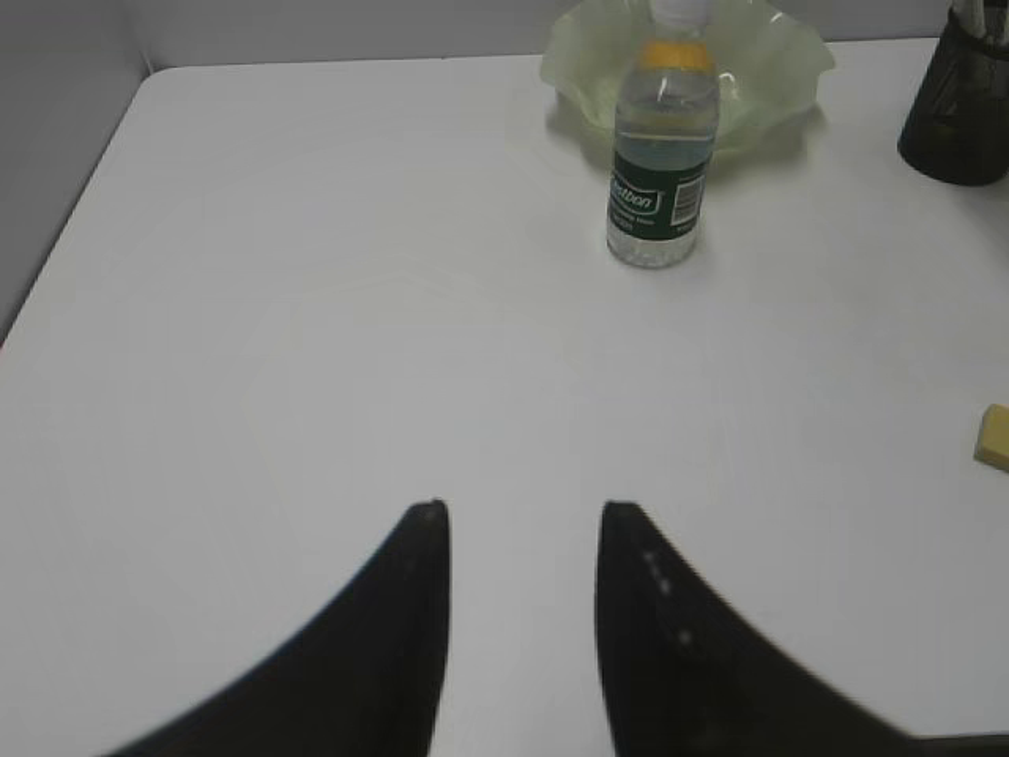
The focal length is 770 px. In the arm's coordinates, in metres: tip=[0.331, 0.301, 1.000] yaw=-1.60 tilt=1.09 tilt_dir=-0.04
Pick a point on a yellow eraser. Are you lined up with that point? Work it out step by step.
Yellow eraser: at (994, 442)
Spot straight below the gripper: below the picture
Offset right in the picture: about 0.247 m
Offset up in the picture: about 0.173 m
Picture right, in the arm's axes = (cos(yaw), sin(yaw)) = (cos(-1.60), sin(-1.60)) = (-0.029, -1.000)
Picture up, in the arm's axes = (-sin(yaw), cos(yaw)) = (1.000, -0.029)
Move = offset right * picture right + offset up * picture up = 0.247 * (-0.029, -1.000) + 0.173 * (1.000, -0.029) = (0.166, -0.252) m
Target = tip + move = (0.331, 0.301) + (0.166, -0.252) = (0.497, 0.049) m
Distance to move = sqrt(0.166^2 + (-0.252)^2) = 0.302 m
Lined up (within 0.02 m)? 0.302 >= 0.02, so no
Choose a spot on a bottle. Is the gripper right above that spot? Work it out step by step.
Bottle: at (667, 103)
Spot straight below the gripper: below the picture
Offset right in the picture: about 0.086 m
Offset up in the picture: about 0.325 m
Picture right, in the arm's axes = (cos(yaw), sin(yaw)) = (cos(-1.60), sin(-1.60)) = (-0.029, -1.000)
Picture up, in the arm's axes = (-sin(yaw), cos(yaw)) = (1.000, -0.029)
Move = offset right * picture right + offset up * picture up = 0.086 * (-0.029, -1.000) + 0.325 * (1.000, -0.029) = (0.323, -0.095) m
Target = tip + move = (0.331, 0.301) + (0.323, -0.095) = (0.654, 0.206) m
Distance to move = sqrt(0.323^2 + (-0.095)^2) = 0.337 m
Lined up (within 0.02 m)? 0.337 >= 0.02, so no
